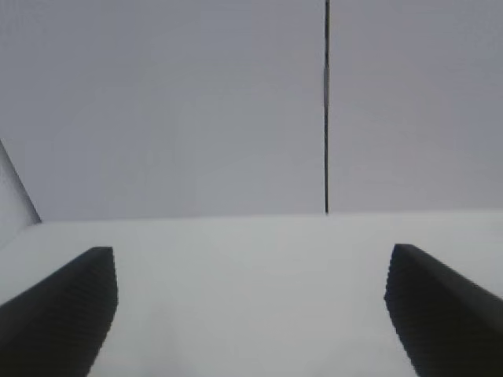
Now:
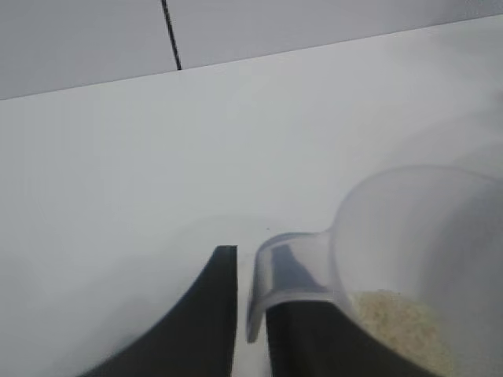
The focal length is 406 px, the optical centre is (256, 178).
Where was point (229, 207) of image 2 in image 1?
[368, 297]
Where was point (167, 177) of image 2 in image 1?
[324, 269]
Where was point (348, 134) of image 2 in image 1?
[457, 259]
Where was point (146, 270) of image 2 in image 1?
[314, 329]
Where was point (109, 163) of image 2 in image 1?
[285, 253]
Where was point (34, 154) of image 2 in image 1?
[236, 239]
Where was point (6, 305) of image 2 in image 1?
[231, 334]
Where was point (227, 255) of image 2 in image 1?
on the gripper
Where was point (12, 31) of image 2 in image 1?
[232, 159]
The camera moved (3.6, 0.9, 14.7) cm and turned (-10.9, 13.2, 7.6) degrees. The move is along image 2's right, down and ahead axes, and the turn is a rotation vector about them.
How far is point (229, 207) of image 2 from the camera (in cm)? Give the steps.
Same point in image 1: (368, 297)
Lens distortion: small
With the camera's turn undone = (368, 297) rotated by (10.9, -13.2, -7.6) degrees = (278, 205)
Shift in x = 278 - 229 = 49 px
Pixels from centre = 278 - 256 = 22 px
Depth = (focal length * move right - pixels from centre * move ahead) / shift = (406 * 3.6 - 22 * 14.7) / 49 = (1461.6 - 323.4) / 49 = 1138.2 / 49 = 23.2 cm
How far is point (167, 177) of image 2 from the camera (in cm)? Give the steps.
Same point in image 1: (324, 269)
Lens distortion: small
With the camera's turn undone = (324, 269) rotated by (10.9, -13.2, -7.6) degrees = (235, 186)
Shift in x = 235 - 167 = 68 px
Pixels from centre = 235 - 256 = -21 px
Depth = (focal length * move right - pixels from centre * move ahead) / shift = (406 * 3.6 - (-21) * 14.7) / 68 = (1461.6 - (-308.7)) / 68 = 1770.3 / 68 = 26.0 cm
